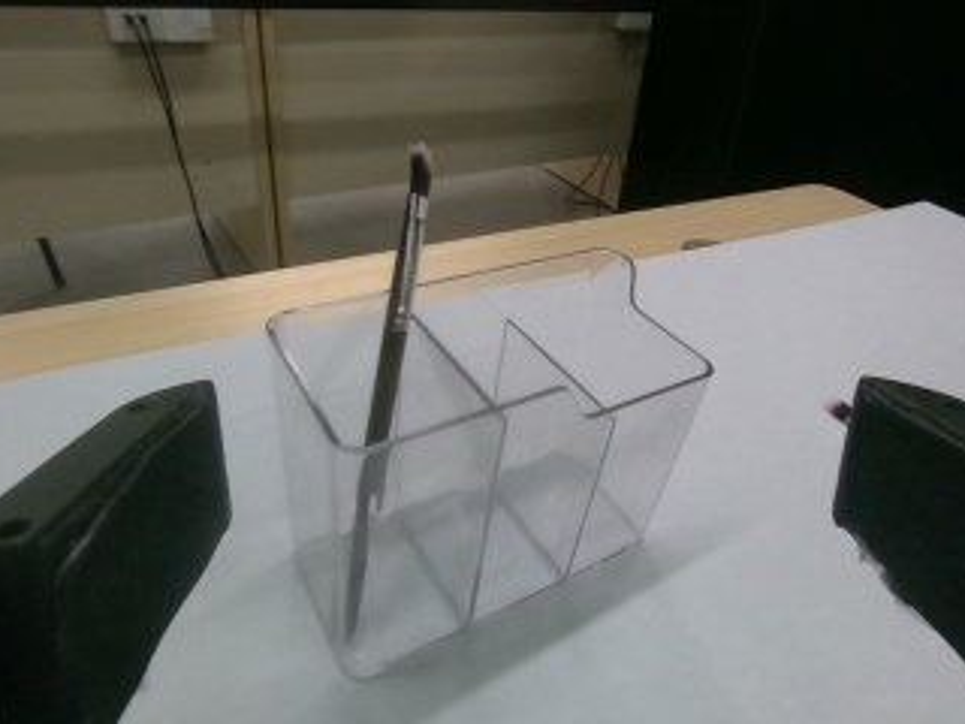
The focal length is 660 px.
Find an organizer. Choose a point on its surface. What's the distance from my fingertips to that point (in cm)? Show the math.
Where the fingertips would meet: pixel (521, 405), depth ≈ 11.4 cm
Organizer: pixel (532, 363), depth ≈ 22.2 cm
Forward = object depth − fingertip depth = 22.2 − 11.4 = 10.8 cm
Right of the fingertips ≈ 1.3 cm
Down from the fingertips ≈ -0.7 cm
Straight-line distance = √(forward² + right² + down²) = √(10.8² + 1.3² + (-0.7)²) = 10.9 cm
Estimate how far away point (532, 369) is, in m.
0.223
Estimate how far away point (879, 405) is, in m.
0.082
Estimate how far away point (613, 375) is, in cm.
24.3
